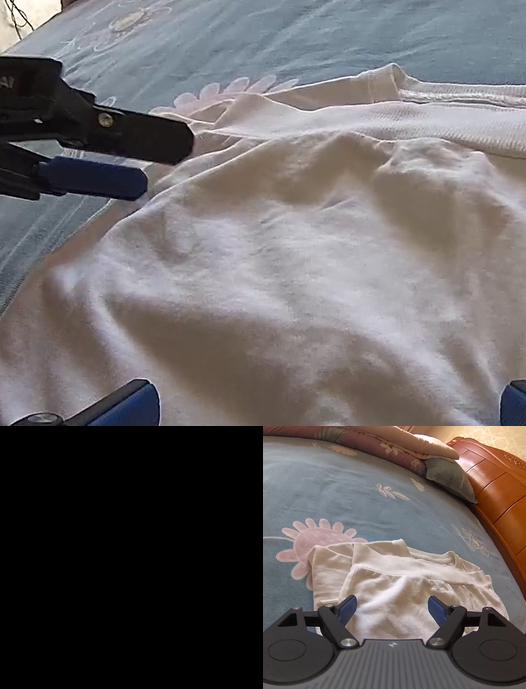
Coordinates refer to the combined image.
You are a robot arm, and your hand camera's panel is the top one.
The surface at <261, 150> — depth? In centimeters, please.
26.5 cm
Verify: the surface at <408, 53> has smaller depth from the camera than the surface at <358, 275>.
No
Where along the depth axis is the surface at <46, 82>, counting from the camera? In centimeters, please.
16.1 cm
Is the surface at <267, 416> nearer to the camera than the surface at <140, 123>, or the other way round?
The surface at <267, 416>
In this image, is the surface at <336, 323> over 30 cm away from the camera?
No
